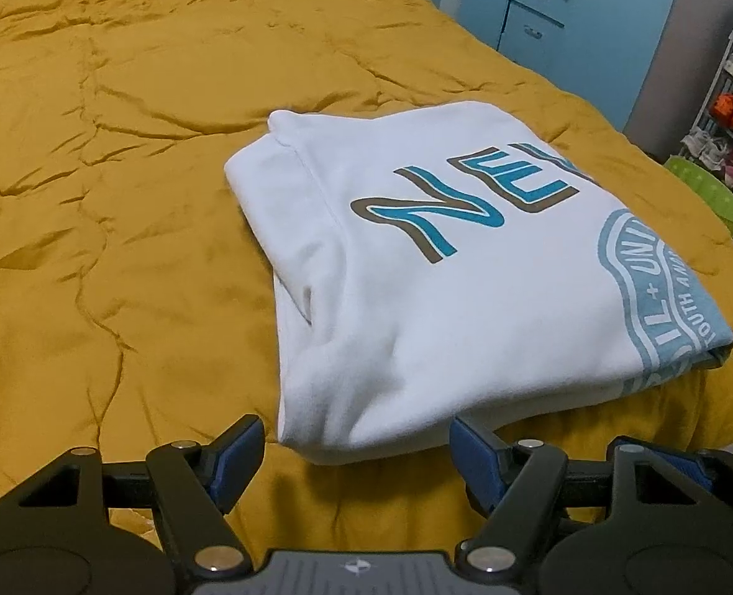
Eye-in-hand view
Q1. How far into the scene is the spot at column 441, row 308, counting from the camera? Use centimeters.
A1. approx. 20.0 cm

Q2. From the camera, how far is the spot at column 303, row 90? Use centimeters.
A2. approx. 46.7 cm

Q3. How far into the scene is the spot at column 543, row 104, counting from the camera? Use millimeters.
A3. approx. 519 mm

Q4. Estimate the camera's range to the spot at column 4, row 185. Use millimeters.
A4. approx. 331 mm

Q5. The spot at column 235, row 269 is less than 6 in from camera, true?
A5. nope

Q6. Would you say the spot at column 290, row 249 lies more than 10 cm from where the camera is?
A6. yep

